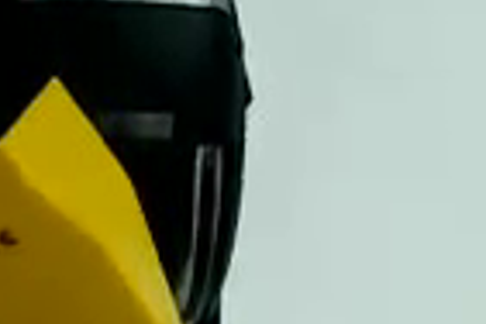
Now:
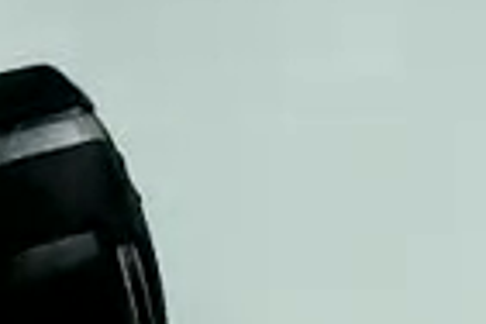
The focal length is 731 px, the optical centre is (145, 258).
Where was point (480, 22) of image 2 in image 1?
out of view
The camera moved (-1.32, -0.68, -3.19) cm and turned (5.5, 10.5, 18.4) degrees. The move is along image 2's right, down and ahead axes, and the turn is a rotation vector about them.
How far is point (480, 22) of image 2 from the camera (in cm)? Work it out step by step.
Match in image 1: out of view, so can't triangulate
Depth by eye ≈ 34.6 cm
